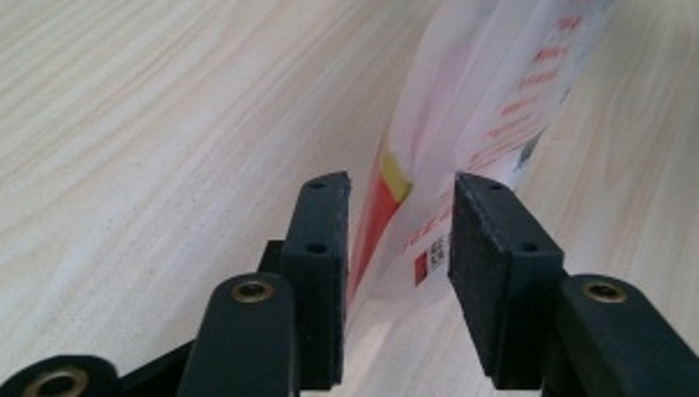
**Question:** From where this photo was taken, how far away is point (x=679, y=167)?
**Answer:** 25.1 centimeters

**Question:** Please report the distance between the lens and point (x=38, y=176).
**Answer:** 19.2 centimeters

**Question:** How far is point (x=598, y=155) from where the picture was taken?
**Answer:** 24.5 centimeters

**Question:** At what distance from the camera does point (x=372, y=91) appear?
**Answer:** 24.1 centimeters

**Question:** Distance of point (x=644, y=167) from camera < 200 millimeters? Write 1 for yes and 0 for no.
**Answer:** 0

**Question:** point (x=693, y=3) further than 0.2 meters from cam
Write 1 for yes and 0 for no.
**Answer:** 1

